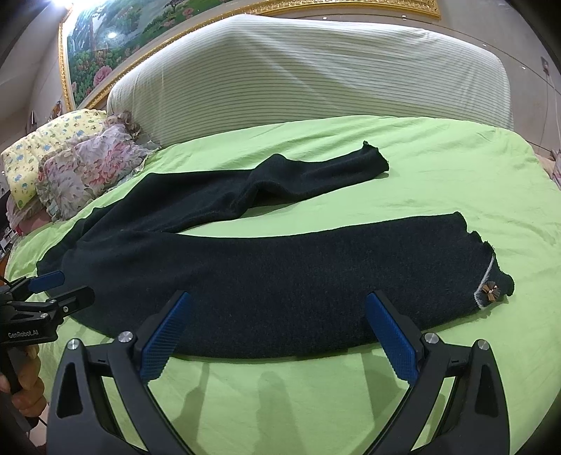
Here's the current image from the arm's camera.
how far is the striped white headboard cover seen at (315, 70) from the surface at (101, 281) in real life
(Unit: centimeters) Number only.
57.1
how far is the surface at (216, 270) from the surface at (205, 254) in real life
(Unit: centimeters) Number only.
2.3
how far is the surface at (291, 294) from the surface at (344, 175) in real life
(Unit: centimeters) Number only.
17.3
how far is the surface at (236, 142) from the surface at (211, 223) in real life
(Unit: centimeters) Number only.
25.6
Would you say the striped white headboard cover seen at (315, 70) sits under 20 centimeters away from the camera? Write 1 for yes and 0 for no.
0
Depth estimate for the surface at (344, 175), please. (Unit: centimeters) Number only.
26.1
